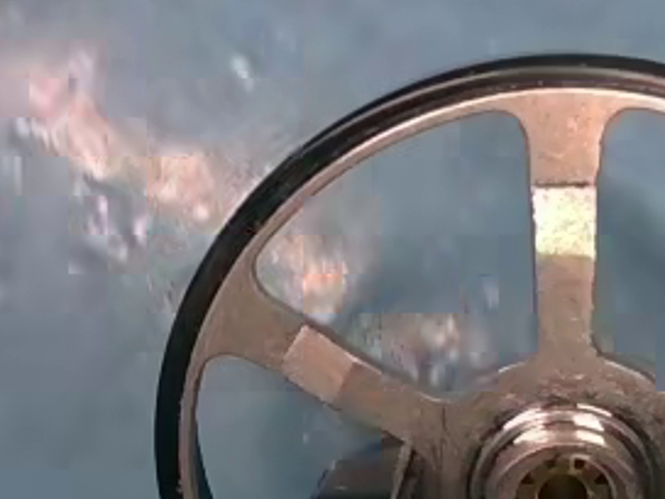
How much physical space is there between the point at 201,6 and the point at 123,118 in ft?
0.074

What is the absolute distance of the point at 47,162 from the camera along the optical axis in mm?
165

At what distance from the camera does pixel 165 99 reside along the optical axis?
0.540ft

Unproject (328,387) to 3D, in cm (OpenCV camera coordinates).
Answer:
(0.0, 1.4, 9.6)

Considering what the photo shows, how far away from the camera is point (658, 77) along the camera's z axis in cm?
8.9

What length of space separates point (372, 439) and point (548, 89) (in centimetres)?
7.6

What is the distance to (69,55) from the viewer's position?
0.167 meters

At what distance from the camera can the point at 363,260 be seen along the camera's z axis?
0.158m

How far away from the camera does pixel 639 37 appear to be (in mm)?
159

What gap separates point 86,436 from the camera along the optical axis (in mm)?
157

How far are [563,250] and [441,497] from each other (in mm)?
27

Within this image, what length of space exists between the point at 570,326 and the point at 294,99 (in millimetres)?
83

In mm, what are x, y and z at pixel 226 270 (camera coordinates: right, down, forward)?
(-10, 2, 96)

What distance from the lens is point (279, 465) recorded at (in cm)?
15.3

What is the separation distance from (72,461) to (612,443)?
96 millimetres

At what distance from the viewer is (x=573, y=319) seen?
0.300 ft

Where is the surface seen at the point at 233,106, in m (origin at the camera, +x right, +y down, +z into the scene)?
(-0.016, -0.023, 0.163)

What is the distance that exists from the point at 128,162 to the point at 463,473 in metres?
0.091
